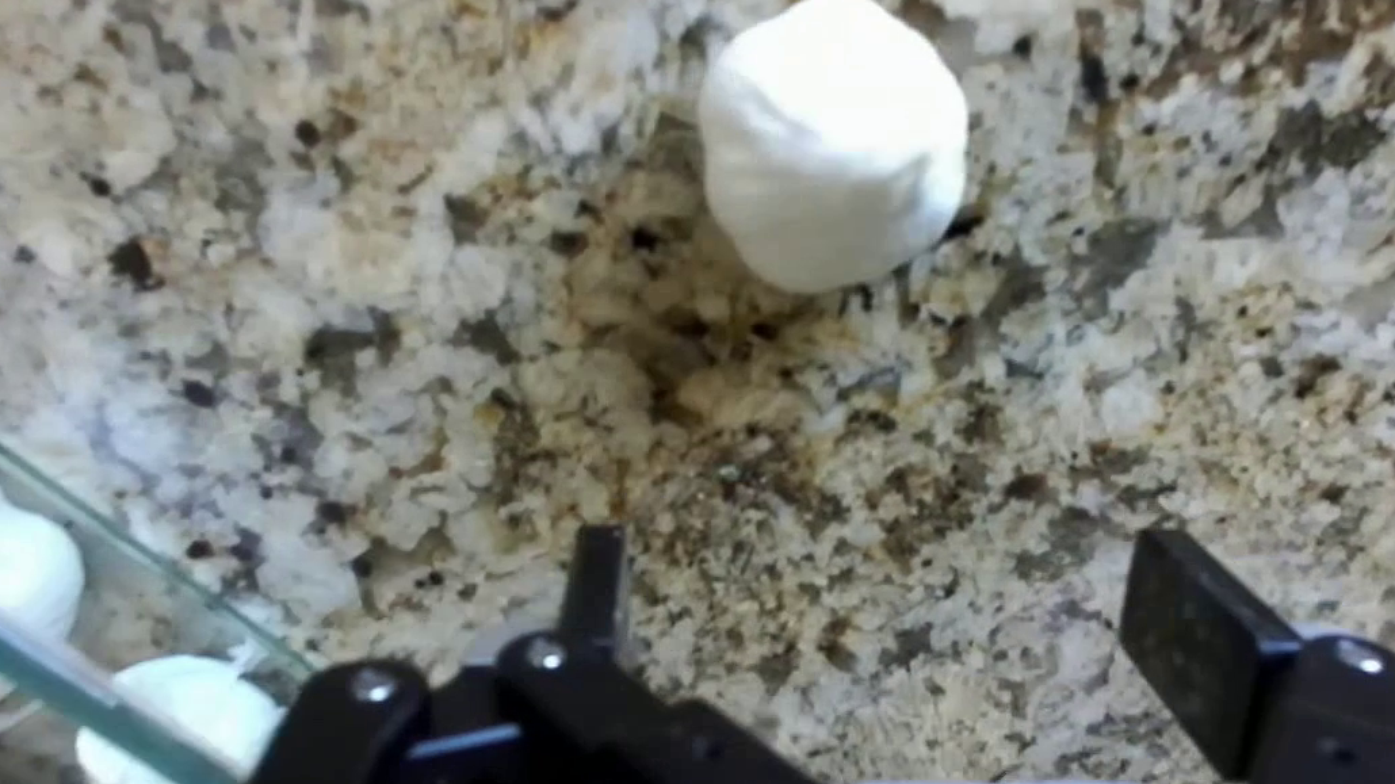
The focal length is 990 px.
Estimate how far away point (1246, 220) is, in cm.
20.0
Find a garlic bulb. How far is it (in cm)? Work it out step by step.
Location: (833, 113)
Opposite edges: (712, 206), (953, 78)
Apparent size = √((953 − 712)² + (206 − 78)²) = 273 px
True size ≈ 4.5 cm
Distance from the camera = focal length × true size / apparent size = 990 × 4.5 / 273 = 16.3 cm
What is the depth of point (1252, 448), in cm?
22.5
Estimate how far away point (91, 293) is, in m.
0.20
